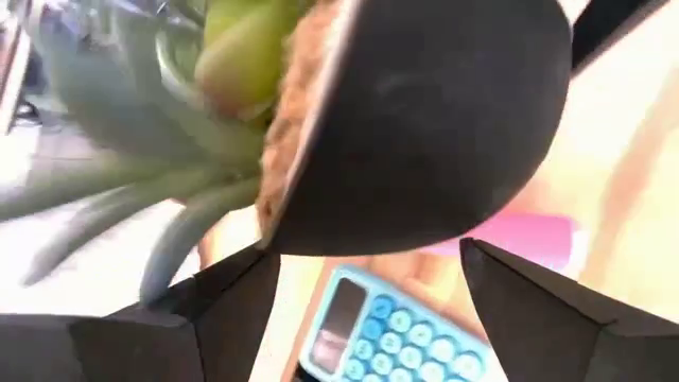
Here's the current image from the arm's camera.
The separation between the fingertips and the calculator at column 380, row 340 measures 251 mm.
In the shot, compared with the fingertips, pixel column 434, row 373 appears lower.
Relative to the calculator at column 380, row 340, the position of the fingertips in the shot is higher.
